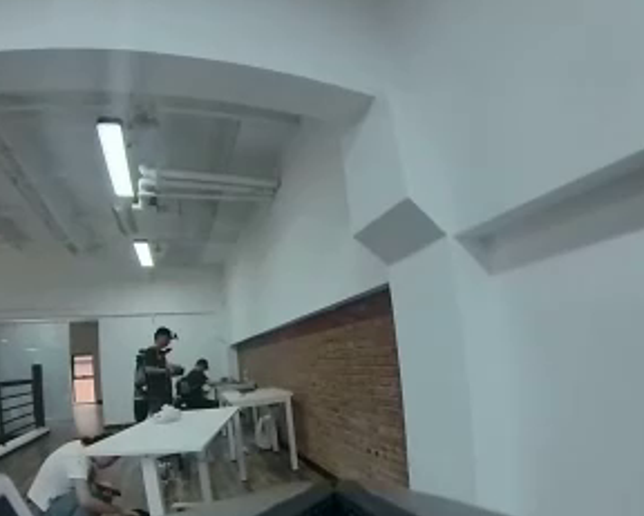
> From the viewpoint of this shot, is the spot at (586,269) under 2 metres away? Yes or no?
yes
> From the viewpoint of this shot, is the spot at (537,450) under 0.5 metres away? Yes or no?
no
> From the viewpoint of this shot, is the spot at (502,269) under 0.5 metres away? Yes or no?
no
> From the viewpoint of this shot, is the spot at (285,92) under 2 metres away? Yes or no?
yes
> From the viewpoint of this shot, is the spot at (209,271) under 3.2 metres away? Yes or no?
no
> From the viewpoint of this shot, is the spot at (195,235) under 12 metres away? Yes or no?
yes
